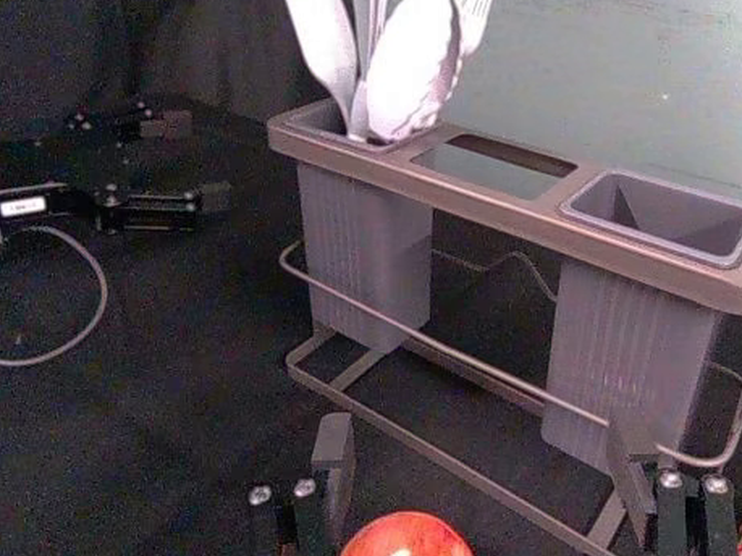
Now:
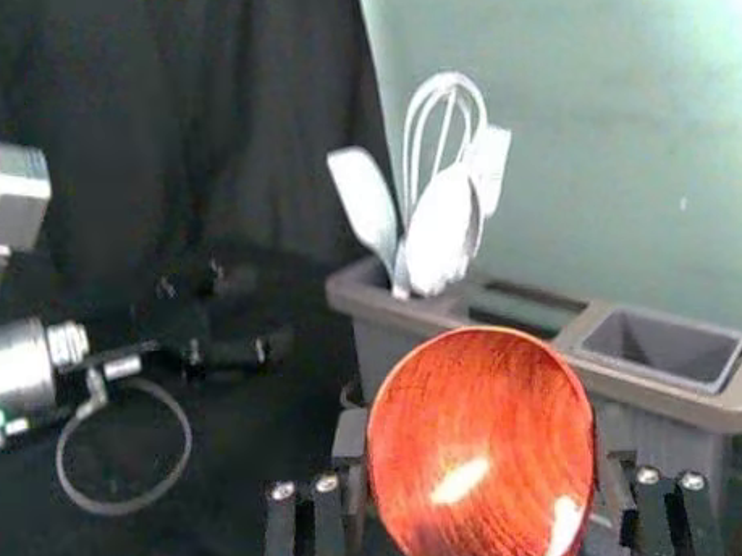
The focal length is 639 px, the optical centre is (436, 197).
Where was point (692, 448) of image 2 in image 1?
[689, 326]
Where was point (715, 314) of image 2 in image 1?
hidden
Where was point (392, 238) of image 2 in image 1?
[350, 79]
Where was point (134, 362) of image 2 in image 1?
[38, 204]
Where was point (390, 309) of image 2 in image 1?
[343, 152]
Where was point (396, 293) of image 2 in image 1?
[352, 138]
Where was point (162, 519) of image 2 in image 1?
[71, 375]
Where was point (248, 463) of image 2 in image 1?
[173, 323]
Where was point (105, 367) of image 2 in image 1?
[1, 205]
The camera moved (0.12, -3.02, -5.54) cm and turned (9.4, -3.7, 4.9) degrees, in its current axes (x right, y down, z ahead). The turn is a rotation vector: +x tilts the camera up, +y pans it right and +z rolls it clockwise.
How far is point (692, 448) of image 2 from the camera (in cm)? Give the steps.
Match in image 1: (689, 326)
Lens distortion: small
Corrected for the turn = (689, 326) rotated by (-9.4, 3.7, -4.9) degrees = (767, 419)
Shift in x = 767 - 692 = 75 px
Pixels from centre = 767 - 436 = 331 px
Depth = (focal length · move right - pixels from centre · move ahead) / shift = (639 · 0.12 - 331 · (-5.54)) / 75 = (76.68 - (-1833.74)) / 75 = 1910.42 / 75 = 25.5 cm
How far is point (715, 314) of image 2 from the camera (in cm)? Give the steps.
Match in image 1: hidden, so can't triangulate
Depth ≈ 83.9 cm
